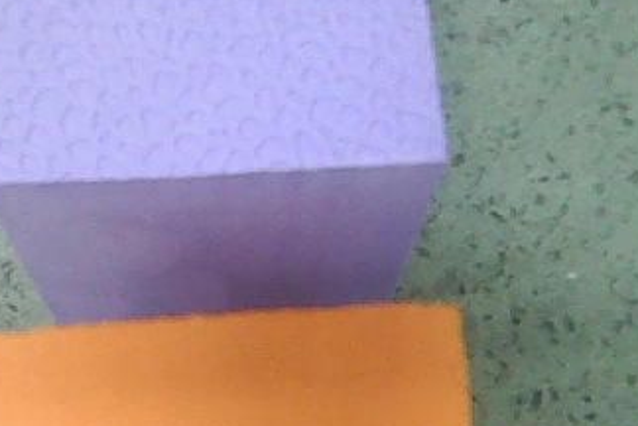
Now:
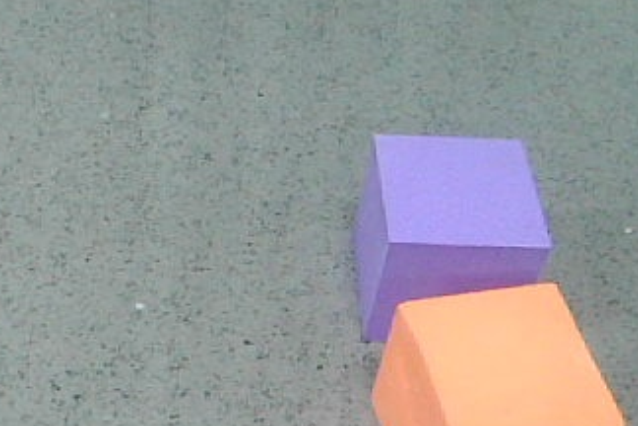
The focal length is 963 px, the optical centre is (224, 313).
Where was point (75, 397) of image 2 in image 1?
out of view
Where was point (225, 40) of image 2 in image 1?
out of view
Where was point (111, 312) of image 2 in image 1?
out of view
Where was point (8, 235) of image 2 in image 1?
out of view
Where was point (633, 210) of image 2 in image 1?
out of view
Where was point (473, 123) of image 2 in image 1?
out of view
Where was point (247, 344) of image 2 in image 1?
out of view
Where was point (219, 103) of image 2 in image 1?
out of view
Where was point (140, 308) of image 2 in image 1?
out of view
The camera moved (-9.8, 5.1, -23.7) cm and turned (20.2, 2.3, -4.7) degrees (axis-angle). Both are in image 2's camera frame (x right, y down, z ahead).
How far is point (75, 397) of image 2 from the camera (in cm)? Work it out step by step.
Match in image 1: out of view, so can't triangulate
Depth by eye ≈ 37.8 cm
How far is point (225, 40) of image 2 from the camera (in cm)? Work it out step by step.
Match in image 1: out of view, so can't triangulate
Depth by eye ≈ 53.1 cm
